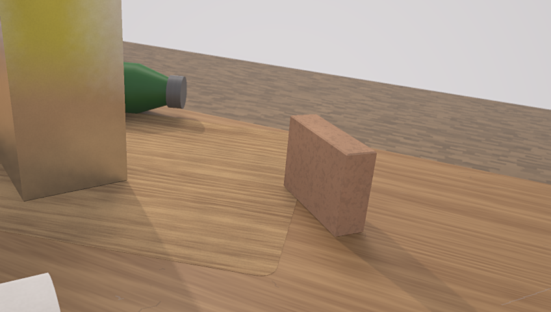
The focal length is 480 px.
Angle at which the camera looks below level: 22°
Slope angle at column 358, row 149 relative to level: 1°
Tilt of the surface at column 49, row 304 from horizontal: 15°
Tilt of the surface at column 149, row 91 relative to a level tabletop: 80°
